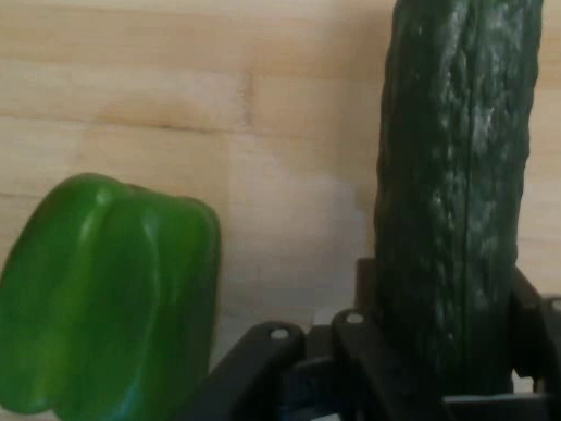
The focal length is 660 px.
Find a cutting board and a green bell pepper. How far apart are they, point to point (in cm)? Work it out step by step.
Cutting board: at (184, 87), depth ≈ 26.6 cm
Green bell pepper: at (102, 302), depth ≈ 20.0 cm
Difference across the image ≈ 7.6 cm
Depth difference = 26.6 − 20.0 = 6.6 cm
Distance = √(difference across the image² + depth difference²) = √(7.6² + 6.6²) = 10.1 cm
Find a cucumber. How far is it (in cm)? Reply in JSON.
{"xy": [461, 162], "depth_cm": 14.5}
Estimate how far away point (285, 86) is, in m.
0.262
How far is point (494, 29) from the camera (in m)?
0.143
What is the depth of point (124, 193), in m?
0.212
